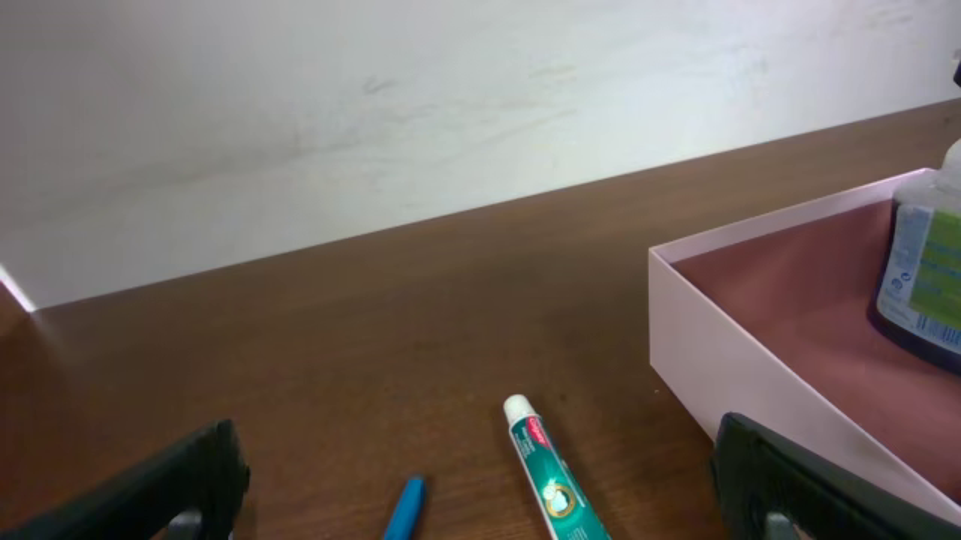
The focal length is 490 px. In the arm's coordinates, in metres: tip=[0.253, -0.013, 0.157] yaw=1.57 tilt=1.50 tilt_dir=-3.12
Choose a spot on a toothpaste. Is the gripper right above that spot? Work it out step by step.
Toothpaste: pixel (568, 515)
Spot straight below the gripper: below the image
Gap right in the image ≈ 0.014 m
Gap up in the image ≈ 0.079 m
Image right, in the arm's axes = (cos(yaw), sin(yaw)) = (cos(1.57), sin(1.57)) = (0.001, 1.000)
Image up, in the arm's axes = (-sin(yaw), cos(yaw)) = (-1.000, 0.001)
Move = gap right × image right + gap up × image up = 0.014 × (0.001, 1.000) + 0.079 × (-1.000, 0.001) = (-0.079, 0.014) m
Target = tip + move = (0.253, -0.013) + (-0.079, 0.014) = (0.174, 0.001) m
Distance to move = √((-0.079)² + 0.014²) = 0.080 m
Lined up (within 0.02 m)? 0.080 ≥ 0.02, so no
